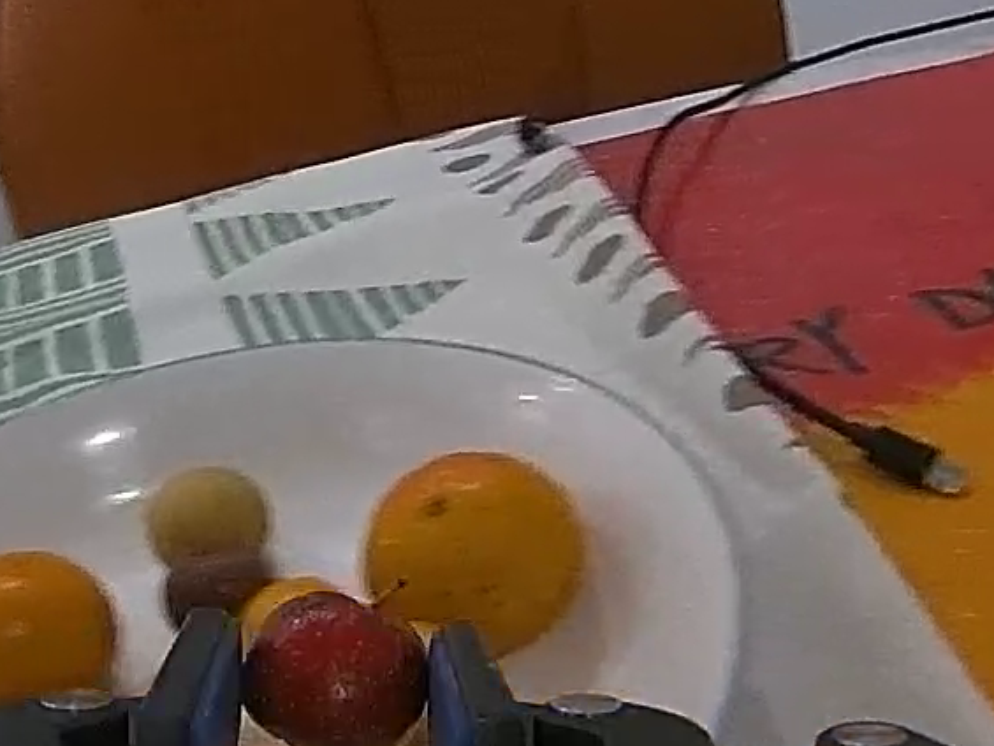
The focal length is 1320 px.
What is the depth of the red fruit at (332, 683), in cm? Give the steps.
Actual size ≈ 1.6 cm
Opposite edges: (291, 744), (379, 615)
Size in pixels = sqrt((379 - 291)^2 + (744 - 615)^2) = 156 px
Distance = focal length * actual size / size in pixels = 1320 * 1.6 / 156 = 13.5 cm
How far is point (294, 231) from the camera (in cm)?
48.2
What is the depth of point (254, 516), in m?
0.293
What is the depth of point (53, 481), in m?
0.310
